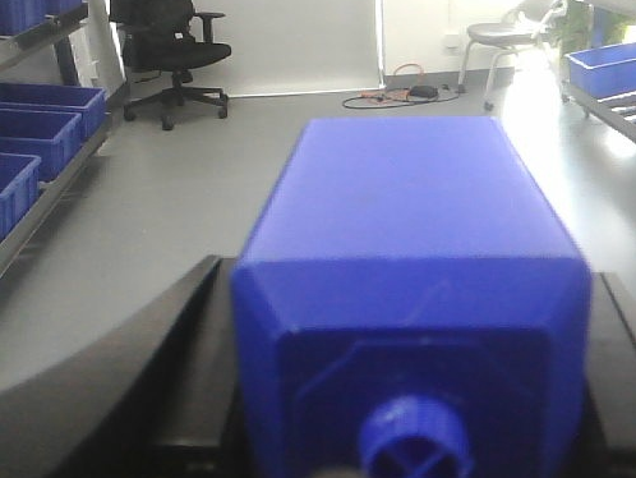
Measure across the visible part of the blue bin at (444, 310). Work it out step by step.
Physical size ≈ 4.2 cm
Endpoints: (234, 310), (588, 310)
Size in the image = 588 - 234 = 354 px
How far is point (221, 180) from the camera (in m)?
2.822
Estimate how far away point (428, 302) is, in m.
0.070
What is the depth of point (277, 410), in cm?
7.0
